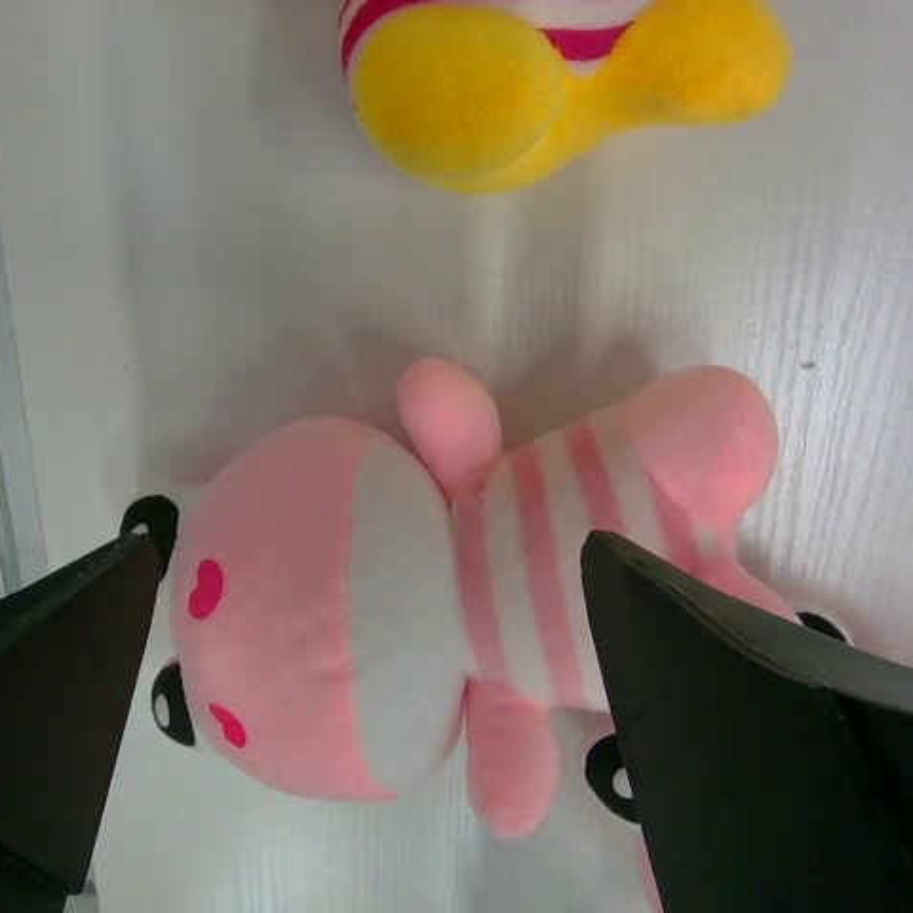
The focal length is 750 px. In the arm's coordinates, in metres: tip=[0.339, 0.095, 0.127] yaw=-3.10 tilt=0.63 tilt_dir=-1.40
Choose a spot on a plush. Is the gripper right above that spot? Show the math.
Plush: at (480, 94)
Where the gripper would land: (389, 475)
Error right in the image ≈ 0.022 m
Error up in the image ≈ 0.088 m
Image right, in the arm's axes = (cos(yaw), sin(yaw)) = (cos(-3.10), sin(-3.10)) = (-0.999, -0.042)
Image up, in the arm's axes = (-sin(yaw), cos(yaw)) = (0.042, -0.999)
Move = error right * image right + error up * image up = 0.022 * (-0.999, -0.042) + 0.088 * (0.042, -0.999) = (-0.018, -0.089) m
Target = tip + move = (0.339, 0.095) + (-0.018, -0.089) = (0.321, 0.006) m
Distance to move = sqrt((-0.018)^2 + (-0.089)^2) = 0.091 m
Lined up (within 0.02 m)? 0.091 >= 0.02, so no
